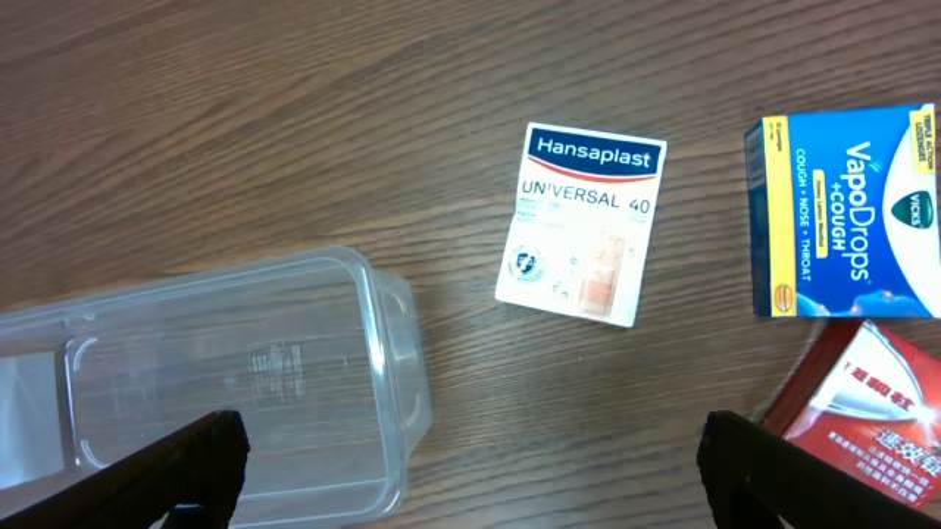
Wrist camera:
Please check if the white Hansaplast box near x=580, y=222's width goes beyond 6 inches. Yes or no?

No.

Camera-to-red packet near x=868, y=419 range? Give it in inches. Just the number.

9.6

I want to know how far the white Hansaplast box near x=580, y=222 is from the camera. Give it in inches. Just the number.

10.5

